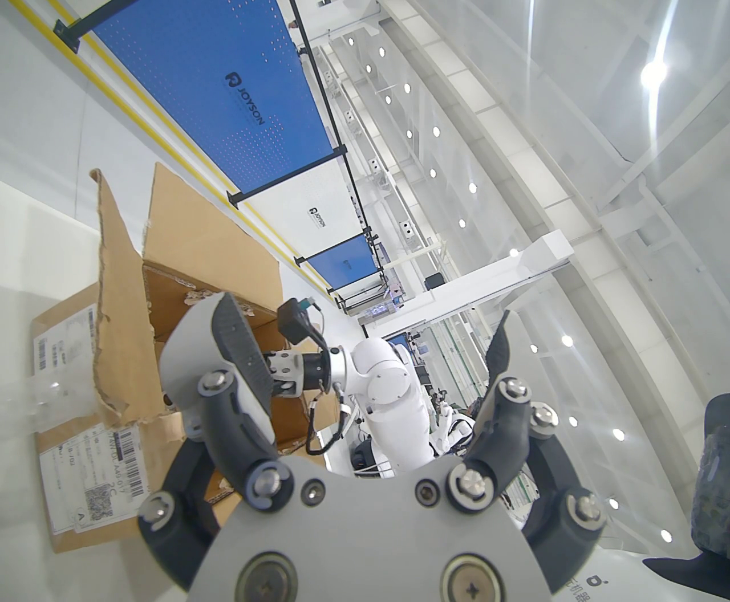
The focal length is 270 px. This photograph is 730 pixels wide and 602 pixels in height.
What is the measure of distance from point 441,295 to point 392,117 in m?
6.506

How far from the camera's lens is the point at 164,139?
1727mm

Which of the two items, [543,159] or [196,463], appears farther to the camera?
[543,159]

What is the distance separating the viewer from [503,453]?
6.8 centimetres

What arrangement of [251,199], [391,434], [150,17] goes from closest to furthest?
1. [391,434]
2. [150,17]
3. [251,199]

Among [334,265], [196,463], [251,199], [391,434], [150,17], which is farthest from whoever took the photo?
[334,265]

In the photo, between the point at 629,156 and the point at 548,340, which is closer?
the point at 629,156

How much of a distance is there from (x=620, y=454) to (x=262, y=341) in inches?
323.89

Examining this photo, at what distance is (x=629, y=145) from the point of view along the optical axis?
419.7cm

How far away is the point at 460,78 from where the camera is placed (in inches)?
248.89

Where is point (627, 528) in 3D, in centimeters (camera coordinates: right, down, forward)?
(548.7, 492.9, 516.8)

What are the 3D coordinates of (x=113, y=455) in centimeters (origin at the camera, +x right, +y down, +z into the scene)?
(-21.2, 12.6, 20.7)

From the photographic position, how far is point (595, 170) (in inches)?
192.47

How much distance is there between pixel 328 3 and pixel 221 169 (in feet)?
25.594

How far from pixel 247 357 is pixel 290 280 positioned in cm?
352.2

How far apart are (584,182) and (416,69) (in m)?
5.570

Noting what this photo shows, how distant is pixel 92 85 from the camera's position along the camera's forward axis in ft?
4.122

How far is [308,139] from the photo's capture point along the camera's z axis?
2192mm

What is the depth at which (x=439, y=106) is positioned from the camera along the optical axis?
22.910 feet

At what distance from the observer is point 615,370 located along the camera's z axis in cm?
556.7

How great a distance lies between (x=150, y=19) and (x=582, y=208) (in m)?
6.813

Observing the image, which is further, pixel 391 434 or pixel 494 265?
pixel 494 265

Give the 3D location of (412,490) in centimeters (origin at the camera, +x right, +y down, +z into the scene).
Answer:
(0.9, 4.4, 6.1)
